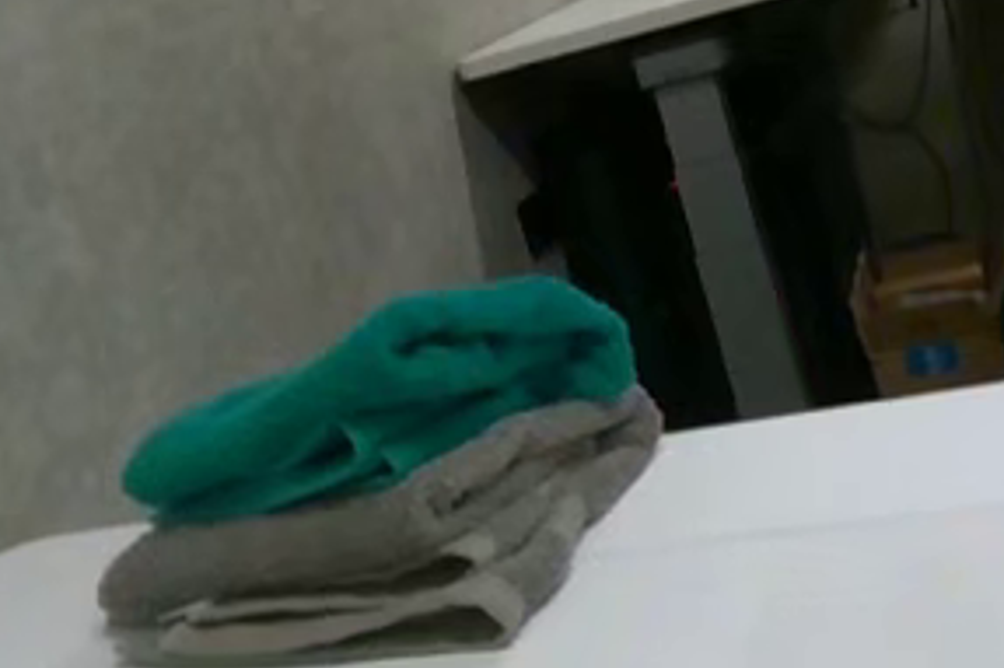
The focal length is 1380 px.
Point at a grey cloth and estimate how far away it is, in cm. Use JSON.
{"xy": [449, 557], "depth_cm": 57.6}
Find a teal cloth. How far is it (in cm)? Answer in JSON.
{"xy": [439, 365], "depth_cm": 59.1}
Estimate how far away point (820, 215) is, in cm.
201.8
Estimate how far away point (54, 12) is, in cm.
105.6
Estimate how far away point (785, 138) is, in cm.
190.7
